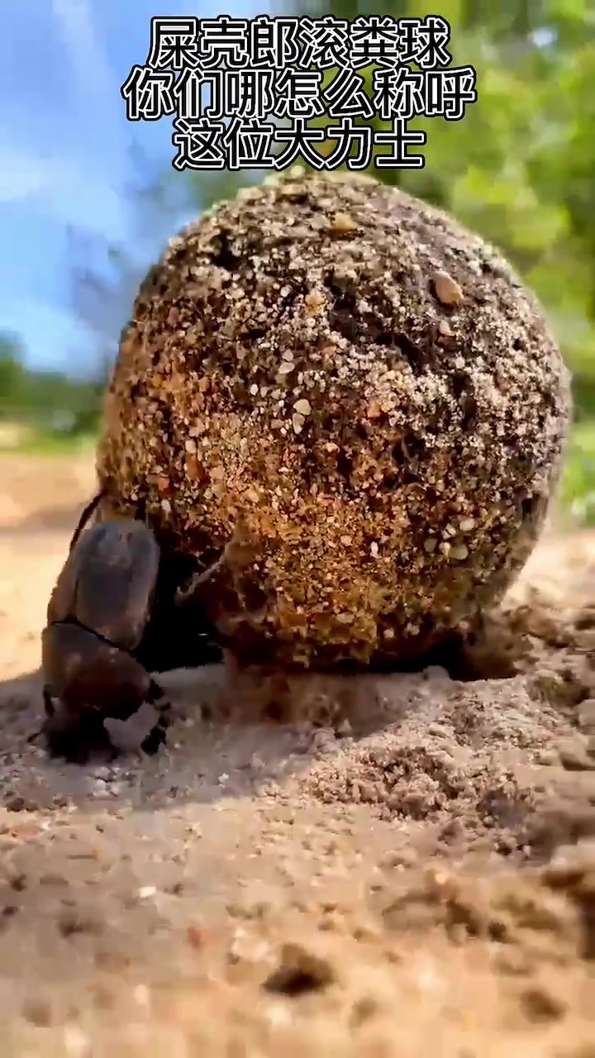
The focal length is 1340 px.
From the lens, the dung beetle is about 0.12 m away.
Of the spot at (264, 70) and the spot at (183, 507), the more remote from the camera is the spot at (264, 70).
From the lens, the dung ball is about 0.12 m away.
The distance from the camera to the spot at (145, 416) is 0.12 m.
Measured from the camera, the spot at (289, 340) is 0.12 m away.
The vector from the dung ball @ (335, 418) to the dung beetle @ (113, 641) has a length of 0.03 m.
